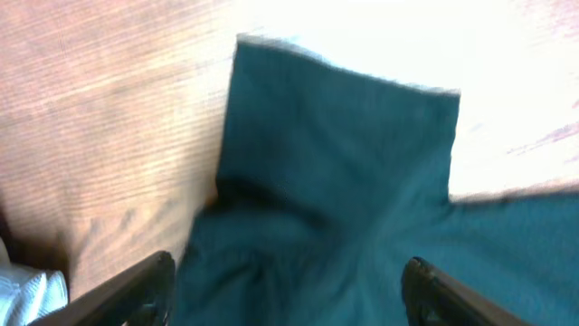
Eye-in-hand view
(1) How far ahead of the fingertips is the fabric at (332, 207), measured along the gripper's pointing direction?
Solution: Around 11.2 centimeters.
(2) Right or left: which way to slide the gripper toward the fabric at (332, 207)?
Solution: Right.
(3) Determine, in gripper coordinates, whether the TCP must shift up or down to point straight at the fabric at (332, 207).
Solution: Down.
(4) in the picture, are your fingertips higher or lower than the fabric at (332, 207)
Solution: Lower.
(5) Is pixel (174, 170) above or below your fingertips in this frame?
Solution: Above.
